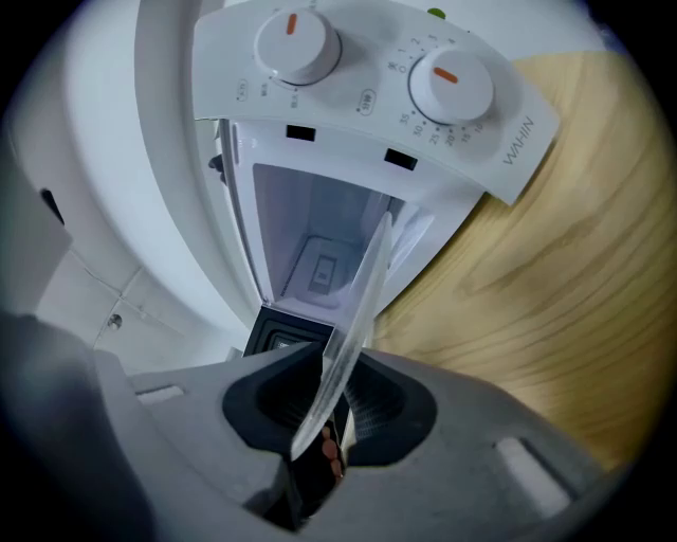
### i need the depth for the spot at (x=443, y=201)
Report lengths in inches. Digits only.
4.8

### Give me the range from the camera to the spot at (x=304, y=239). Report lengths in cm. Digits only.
45.8

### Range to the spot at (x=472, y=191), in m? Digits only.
0.107

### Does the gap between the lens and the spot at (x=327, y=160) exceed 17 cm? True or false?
false

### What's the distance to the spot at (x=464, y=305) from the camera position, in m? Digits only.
0.131

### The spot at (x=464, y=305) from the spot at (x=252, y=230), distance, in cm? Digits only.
25.4

